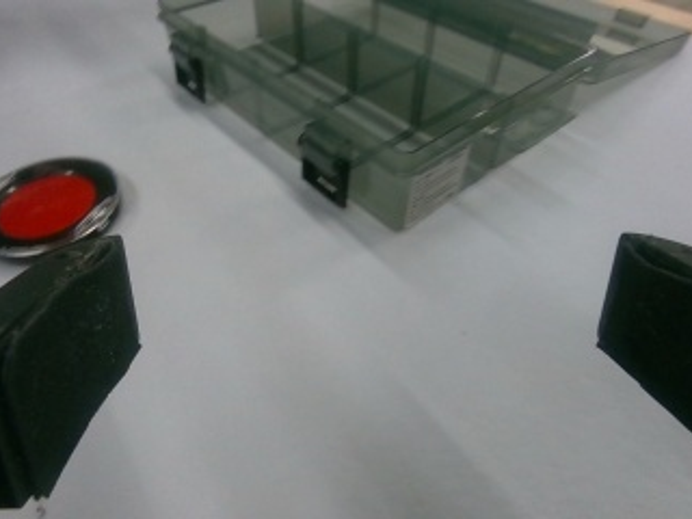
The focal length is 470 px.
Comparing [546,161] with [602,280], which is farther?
[546,161]

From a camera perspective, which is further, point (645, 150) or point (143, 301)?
point (645, 150)

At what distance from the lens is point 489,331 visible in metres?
0.167

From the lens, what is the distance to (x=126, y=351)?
8.1cm

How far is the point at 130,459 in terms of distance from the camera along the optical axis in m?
0.135

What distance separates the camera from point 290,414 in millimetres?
145

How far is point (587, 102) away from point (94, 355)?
0.287 metres

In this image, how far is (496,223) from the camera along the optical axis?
0.204 metres

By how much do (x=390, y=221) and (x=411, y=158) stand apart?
0.111 ft

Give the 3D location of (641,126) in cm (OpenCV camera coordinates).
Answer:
(15.9, -7.2, 25.6)

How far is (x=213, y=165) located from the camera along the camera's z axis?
0.228 metres

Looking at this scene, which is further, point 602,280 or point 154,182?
point 154,182

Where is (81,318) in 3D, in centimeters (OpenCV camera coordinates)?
(-3.9, 0.9, 6.8)

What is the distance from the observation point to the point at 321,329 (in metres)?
0.166

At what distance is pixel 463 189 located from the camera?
21.5 centimetres

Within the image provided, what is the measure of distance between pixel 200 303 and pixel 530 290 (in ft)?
0.407

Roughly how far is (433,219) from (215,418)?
0.120m
